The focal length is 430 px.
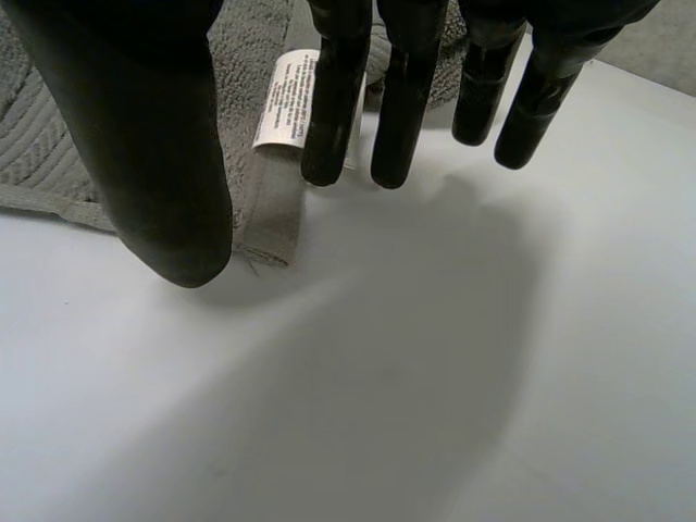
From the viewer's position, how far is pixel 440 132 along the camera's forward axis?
0.337 meters

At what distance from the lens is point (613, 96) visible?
419 mm

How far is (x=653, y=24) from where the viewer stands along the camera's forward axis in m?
0.459

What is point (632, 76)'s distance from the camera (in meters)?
0.469

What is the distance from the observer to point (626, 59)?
1.585ft

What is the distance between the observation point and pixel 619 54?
19.13 inches

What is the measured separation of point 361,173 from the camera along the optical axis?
30.4cm
